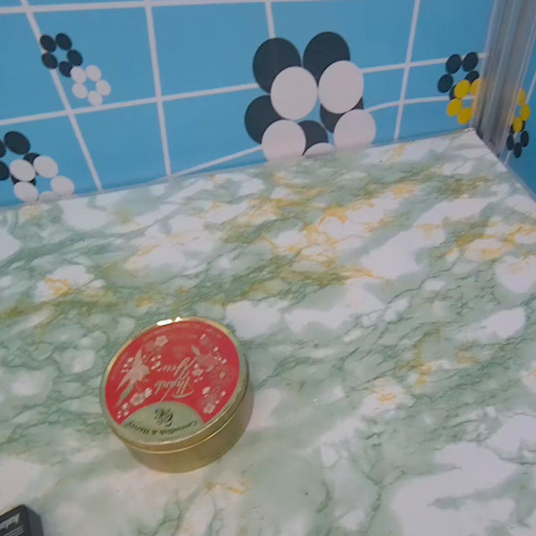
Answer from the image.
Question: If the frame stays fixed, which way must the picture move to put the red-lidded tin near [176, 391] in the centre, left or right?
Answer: right

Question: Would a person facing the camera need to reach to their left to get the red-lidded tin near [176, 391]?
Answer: no

